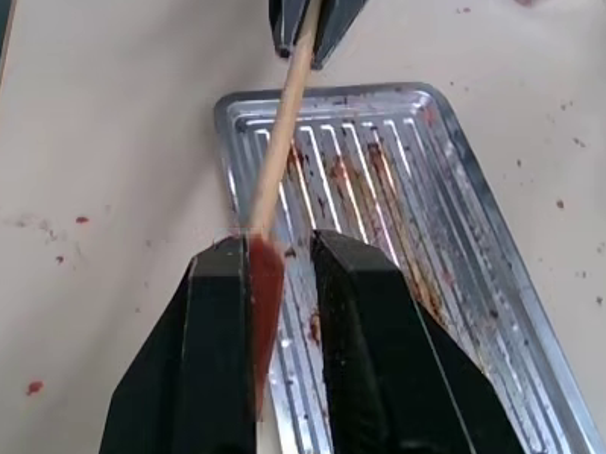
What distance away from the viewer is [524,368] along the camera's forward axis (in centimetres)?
28.5

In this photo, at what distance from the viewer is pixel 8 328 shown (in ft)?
0.804

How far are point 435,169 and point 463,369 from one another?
0.878 feet

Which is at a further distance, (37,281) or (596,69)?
(596,69)

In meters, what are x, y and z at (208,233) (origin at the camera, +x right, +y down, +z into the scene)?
(-0.045, 0.003, 0.284)

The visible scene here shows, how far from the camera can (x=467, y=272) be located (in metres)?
0.303

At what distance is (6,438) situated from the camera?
8.96 inches

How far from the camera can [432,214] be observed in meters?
0.314

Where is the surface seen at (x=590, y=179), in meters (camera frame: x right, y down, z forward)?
(0.163, -0.027, 0.355)

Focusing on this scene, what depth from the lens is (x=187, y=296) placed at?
7.4 cm

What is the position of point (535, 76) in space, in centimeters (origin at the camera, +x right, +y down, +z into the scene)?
(14.6, -9.5, 38.7)

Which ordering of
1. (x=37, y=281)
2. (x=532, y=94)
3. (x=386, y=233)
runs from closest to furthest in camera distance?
(x=37, y=281) < (x=386, y=233) < (x=532, y=94)

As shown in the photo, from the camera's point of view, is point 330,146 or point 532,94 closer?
point 330,146

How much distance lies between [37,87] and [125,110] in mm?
48

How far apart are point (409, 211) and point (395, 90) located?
76mm

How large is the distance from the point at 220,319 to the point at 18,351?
20.8cm

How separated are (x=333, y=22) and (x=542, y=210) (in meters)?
0.215

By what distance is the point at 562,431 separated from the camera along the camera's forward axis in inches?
10.78

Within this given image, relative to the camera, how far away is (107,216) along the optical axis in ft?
0.909

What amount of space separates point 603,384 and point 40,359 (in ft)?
0.835

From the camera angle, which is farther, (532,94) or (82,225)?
(532,94)

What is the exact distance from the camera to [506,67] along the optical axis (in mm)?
384

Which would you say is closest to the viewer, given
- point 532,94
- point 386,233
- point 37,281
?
point 37,281
